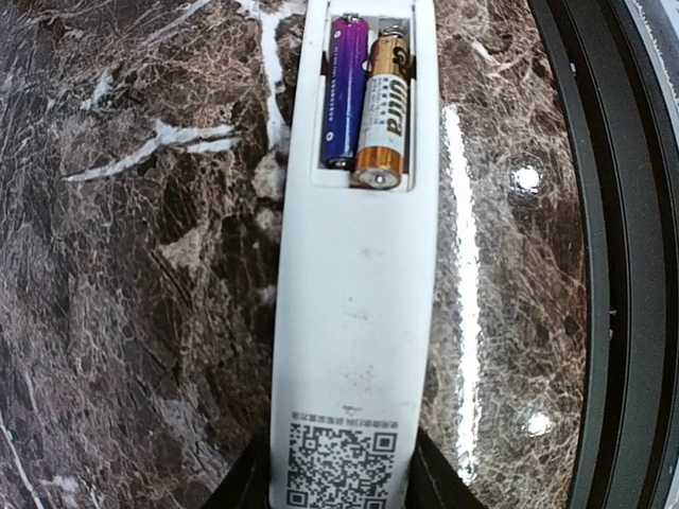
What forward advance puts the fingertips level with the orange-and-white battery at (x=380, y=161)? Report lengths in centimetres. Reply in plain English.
The remaining forward travel before the fingers are even with the orange-and-white battery at (x=380, y=161) is 1.4cm.
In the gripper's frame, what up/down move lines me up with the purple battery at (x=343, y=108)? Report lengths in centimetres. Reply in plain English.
The up/down move of the end effector in its own frame that lines it up with the purple battery at (x=343, y=108) is 8.6cm up.
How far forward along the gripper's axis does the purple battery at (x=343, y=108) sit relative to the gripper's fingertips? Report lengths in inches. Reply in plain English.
In the pointing direction, the distance still to close between the jaws and the purple battery at (x=343, y=108) is 1.0in.
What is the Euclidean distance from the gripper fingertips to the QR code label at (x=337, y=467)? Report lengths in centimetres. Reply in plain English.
The gap between the jaw tips and the QR code label at (x=337, y=467) is about 1.6cm.
